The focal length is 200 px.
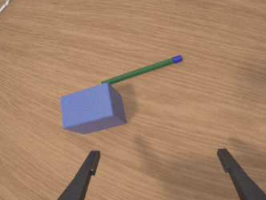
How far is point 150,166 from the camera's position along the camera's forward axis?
0.682 feet

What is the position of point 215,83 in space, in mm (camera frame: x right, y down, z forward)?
(93, -18, 215)

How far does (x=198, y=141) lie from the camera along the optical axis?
20.3 centimetres

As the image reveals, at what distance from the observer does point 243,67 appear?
0.211 m

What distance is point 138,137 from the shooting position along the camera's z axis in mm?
220

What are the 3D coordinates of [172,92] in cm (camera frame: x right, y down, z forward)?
(4.4, -0.9, 22.5)

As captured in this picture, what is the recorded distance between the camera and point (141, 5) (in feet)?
0.890

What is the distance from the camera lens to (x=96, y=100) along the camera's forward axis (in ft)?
0.634

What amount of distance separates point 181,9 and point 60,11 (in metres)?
0.201

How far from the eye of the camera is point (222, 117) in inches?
7.98

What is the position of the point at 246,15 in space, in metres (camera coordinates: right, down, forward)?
(0.152, -0.113, 0.227)

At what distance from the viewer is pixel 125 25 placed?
0.267 m

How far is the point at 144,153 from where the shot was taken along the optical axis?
0.701 feet
